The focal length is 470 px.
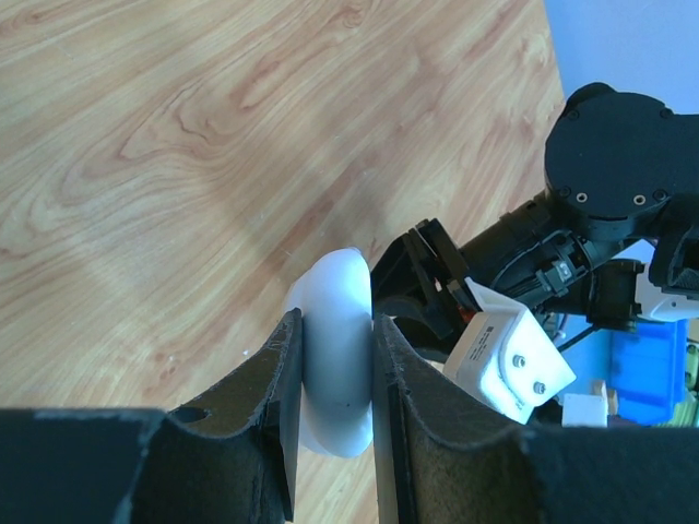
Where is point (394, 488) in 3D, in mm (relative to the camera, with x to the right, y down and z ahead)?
(8, 41, 84)

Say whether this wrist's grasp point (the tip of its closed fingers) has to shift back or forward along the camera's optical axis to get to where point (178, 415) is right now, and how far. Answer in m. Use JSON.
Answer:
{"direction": "back", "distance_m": 0.076}

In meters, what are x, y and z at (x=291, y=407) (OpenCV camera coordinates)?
(-0.013, 0.032, 0.104)

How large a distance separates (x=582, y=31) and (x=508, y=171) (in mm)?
291

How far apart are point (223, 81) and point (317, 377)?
217mm

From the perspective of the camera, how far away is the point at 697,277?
243 mm

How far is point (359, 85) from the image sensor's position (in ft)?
1.24

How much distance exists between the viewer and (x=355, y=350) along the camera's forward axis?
0.446 feet

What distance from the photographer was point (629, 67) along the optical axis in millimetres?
699

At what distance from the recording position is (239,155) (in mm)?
294

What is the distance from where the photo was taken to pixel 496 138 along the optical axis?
0.56 metres

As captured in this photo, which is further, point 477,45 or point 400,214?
point 477,45

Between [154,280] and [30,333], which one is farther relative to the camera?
[154,280]

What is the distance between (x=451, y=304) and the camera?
0.27 m

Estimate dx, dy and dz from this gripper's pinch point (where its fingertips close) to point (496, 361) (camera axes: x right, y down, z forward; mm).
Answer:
(67, 24, 55)

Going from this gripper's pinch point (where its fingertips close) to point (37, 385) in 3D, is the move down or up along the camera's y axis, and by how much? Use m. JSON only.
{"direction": "down", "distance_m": 0.039}

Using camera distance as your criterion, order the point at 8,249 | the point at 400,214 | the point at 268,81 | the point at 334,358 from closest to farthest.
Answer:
the point at 334,358 < the point at 8,249 < the point at 268,81 < the point at 400,214

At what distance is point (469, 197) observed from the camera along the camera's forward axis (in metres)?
0.52

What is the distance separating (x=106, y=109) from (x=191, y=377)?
0.500ft

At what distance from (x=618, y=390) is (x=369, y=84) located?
0.89 metres

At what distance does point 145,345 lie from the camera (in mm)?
253

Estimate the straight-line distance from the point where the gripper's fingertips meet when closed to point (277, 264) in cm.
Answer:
17.8

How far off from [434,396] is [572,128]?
0.17m

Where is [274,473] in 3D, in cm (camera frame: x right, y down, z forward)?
(-1.3, 3.7, 8.1)

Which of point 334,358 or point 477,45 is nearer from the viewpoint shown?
point 334,358

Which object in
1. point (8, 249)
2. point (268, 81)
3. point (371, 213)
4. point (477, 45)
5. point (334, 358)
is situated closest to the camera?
point (334, 358)
